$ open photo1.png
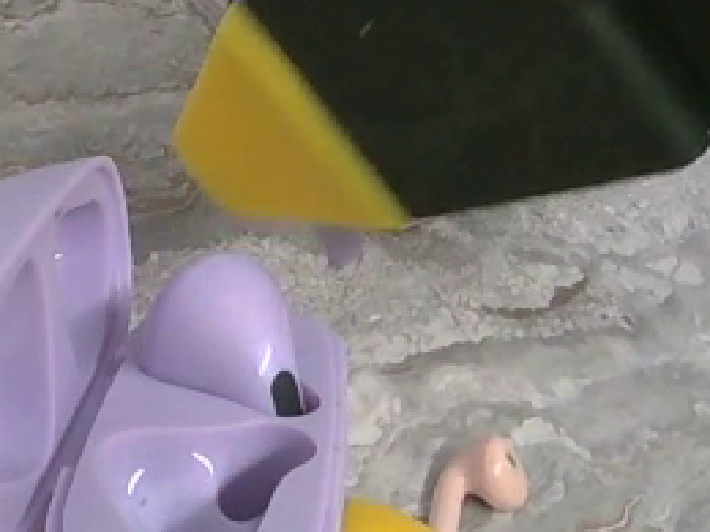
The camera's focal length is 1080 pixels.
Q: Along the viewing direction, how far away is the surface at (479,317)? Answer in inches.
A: 11.6 inches
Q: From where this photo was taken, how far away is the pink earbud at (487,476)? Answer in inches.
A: 9.6 inches
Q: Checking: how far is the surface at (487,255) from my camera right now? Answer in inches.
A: 12.4 inches
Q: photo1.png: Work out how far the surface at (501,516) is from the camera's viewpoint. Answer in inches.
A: 9.8 inches
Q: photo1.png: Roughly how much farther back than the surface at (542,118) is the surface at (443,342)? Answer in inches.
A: 6.2 inches
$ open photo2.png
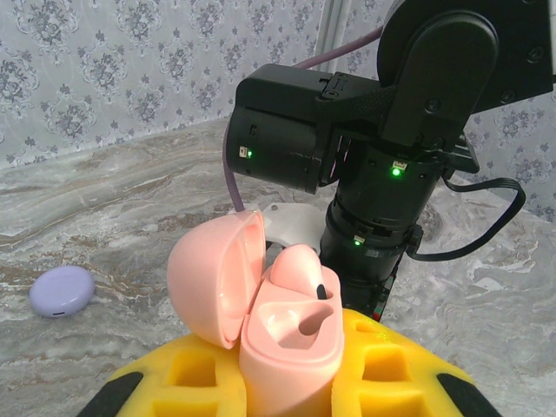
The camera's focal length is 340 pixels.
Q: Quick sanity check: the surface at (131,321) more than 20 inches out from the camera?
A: no
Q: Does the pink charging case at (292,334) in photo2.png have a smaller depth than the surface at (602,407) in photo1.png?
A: yes
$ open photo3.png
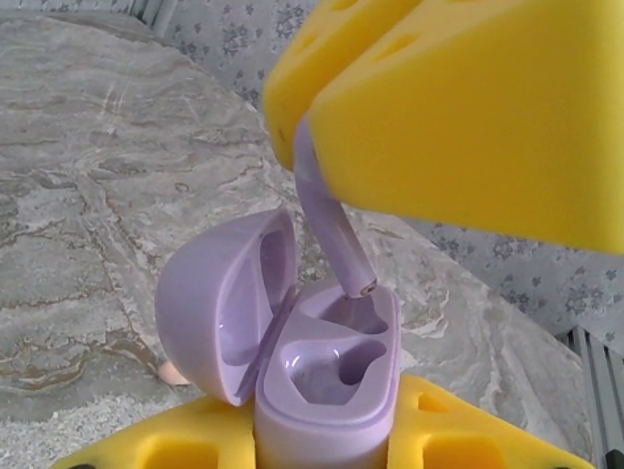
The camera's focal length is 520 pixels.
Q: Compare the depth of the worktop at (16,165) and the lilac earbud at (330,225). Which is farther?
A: the worktop
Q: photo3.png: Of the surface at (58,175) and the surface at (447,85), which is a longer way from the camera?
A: the surface at (58,175)
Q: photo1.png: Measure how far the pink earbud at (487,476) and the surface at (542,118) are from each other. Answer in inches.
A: 5.2 inches
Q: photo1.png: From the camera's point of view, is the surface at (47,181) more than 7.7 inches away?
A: no
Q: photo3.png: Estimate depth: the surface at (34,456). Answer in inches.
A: 9.3 inches
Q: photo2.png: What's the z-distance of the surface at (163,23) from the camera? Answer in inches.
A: 20.0 inches
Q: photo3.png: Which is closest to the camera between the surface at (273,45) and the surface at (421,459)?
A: the surface at (421,459)
